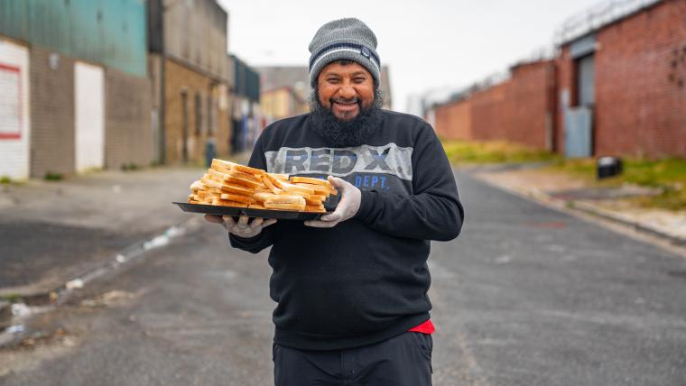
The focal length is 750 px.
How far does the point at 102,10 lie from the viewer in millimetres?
23859

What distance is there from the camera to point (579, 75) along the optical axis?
3384 cm

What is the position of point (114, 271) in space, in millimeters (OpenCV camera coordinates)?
(-2610, 901, 8578)

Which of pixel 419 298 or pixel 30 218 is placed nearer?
pixel 419 298

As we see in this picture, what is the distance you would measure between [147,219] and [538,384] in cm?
952

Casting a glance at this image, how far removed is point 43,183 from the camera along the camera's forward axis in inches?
726

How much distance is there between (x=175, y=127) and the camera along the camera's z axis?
108 ft

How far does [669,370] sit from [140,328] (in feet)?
13.0

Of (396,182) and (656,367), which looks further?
(656,367)

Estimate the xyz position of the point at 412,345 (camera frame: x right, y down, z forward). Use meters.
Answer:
(0.23, 0.51, 2.52)

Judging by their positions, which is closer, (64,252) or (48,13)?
(64,252)

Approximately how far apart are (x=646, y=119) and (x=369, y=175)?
24804mm

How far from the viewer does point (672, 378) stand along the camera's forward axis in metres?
4.91

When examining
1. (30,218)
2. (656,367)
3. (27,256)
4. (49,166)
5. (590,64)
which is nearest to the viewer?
(656,367)

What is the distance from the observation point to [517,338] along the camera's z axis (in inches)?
231

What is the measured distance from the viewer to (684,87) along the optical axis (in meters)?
22.4

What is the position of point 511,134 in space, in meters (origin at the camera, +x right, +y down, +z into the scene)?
(10.57, -3.66, 47.25)

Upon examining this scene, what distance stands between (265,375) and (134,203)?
37.4 feet

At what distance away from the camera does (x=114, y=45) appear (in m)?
25.3

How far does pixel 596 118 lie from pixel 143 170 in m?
18.0

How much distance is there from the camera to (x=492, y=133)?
53.4 meters

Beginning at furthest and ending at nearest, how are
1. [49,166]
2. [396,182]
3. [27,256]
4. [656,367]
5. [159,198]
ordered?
[49,166] → [159,198] → [27,256] → [656,367] → [396,182]

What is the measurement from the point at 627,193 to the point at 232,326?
1462cm
